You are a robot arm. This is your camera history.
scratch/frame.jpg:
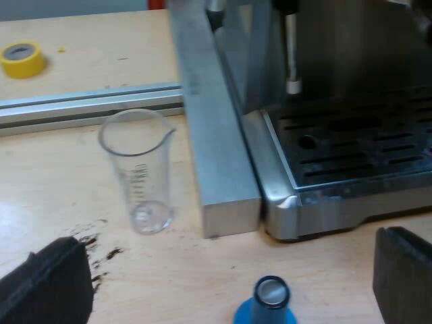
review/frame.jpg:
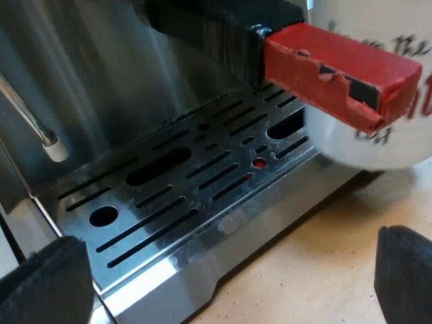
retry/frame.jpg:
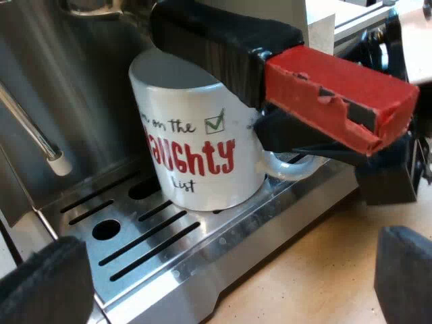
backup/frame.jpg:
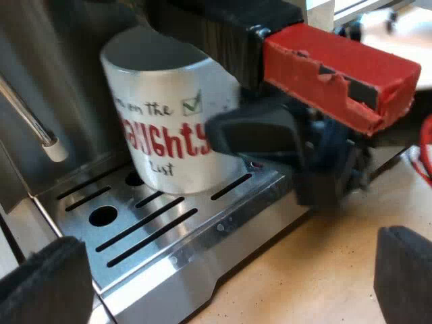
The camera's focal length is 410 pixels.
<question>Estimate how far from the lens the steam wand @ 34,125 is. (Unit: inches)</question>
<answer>10.7</answer>
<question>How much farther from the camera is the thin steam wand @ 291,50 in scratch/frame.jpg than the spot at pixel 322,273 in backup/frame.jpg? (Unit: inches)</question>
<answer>3.3</answer>
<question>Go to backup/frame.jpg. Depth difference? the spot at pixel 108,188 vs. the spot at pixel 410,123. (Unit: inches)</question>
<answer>3.4</answer>
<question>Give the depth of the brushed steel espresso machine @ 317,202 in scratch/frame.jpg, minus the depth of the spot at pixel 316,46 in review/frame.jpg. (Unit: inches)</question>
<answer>8.9</answer>
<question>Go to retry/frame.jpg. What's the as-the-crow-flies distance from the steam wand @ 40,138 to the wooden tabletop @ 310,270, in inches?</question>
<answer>8.3</answer>
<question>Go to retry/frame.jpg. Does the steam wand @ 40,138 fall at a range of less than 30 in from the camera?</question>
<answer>yes</answer>
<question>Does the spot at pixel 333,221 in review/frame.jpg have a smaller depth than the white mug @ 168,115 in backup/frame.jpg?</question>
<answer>no</answer>
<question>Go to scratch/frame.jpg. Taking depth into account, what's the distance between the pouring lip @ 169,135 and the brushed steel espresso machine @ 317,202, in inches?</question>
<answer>5.5</answer>
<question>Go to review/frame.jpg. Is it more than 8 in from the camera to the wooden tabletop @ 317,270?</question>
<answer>yes</answer>
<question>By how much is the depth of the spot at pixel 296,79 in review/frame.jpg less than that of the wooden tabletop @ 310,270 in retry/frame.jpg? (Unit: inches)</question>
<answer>6.9</answer>
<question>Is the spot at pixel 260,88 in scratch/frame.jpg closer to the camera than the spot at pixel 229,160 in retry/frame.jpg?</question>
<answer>no</answer>
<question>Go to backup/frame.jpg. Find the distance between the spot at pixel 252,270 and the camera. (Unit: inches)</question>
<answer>11.8</answer>
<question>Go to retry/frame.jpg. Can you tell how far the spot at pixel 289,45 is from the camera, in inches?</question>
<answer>5.6</answer>
